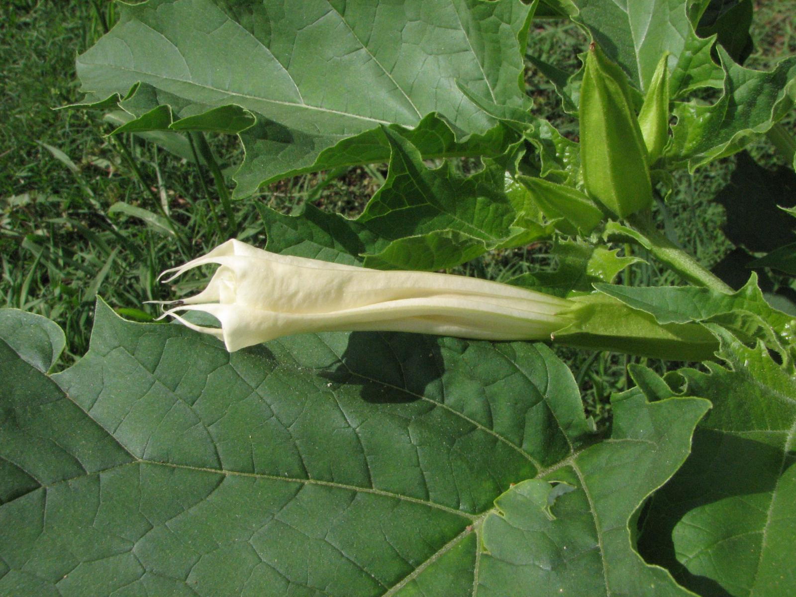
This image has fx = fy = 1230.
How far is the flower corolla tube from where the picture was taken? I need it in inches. 7.1 inches
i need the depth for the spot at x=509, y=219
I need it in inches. 8.0 inches
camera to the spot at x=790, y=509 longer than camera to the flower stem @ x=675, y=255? no
